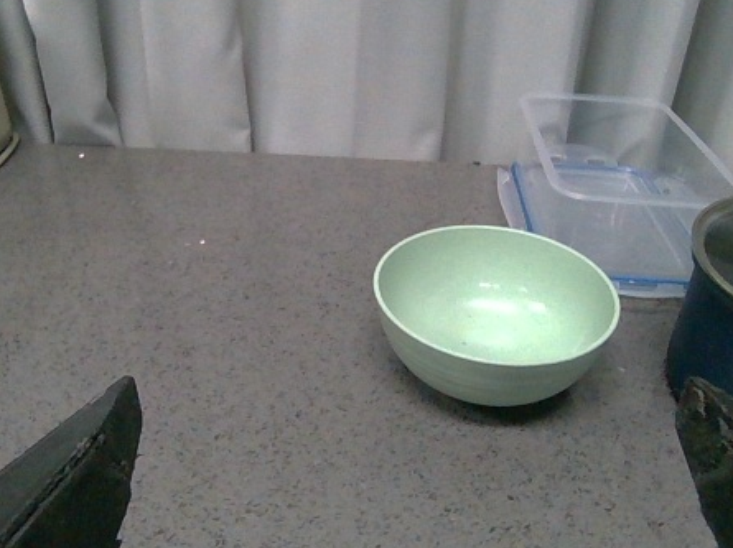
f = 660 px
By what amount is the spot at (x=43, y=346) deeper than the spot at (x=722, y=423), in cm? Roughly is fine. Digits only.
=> 32
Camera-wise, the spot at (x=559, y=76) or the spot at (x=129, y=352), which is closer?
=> spot at (x=129, y=352)
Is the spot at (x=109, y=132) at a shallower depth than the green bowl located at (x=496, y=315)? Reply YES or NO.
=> NO.
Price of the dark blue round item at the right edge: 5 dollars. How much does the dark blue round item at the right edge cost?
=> 5 dollars
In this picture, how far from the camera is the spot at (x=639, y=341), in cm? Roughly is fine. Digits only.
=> 43
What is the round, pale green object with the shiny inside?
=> It is a bowl.
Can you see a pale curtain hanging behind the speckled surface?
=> Yes, there is.
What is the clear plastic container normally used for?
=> It is normally used for storing food or other small items.
